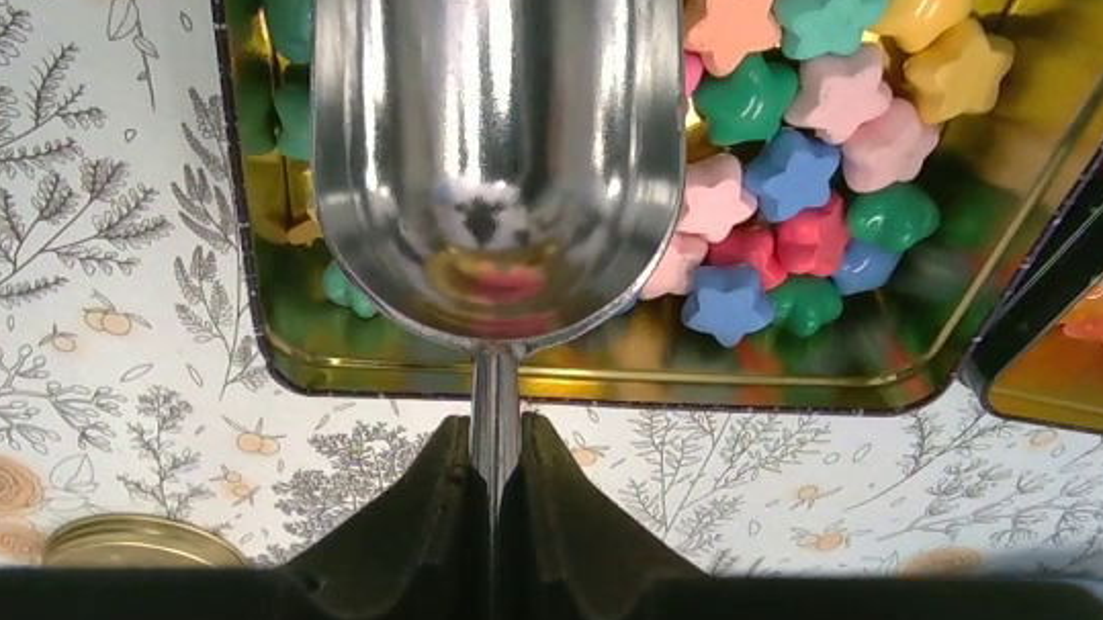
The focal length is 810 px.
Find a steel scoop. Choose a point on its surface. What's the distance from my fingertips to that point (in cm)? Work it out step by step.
Where the fingertips would meet: pixel (496, 432), depth ≈ 14.9 cm
Steel scoop: pixel (494, 136), depth ≈ 13.3 cm
Ahead = object depth − fingertip depth = 13.3 − 14.9 = -1.6 cm
Right of the fingertips ≈ 0.0 cm
Down from the fingertips ≈ -5.1 cm
Total distance = √(ahead² + right² + down²) = √((-1.6)² + 0.0² + (-5.1)²) = 5.3 cm
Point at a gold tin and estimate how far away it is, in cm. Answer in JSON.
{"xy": [668, 377], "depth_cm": 21.4}
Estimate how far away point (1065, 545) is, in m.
0.360
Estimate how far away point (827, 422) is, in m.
0.292
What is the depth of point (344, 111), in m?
0.128
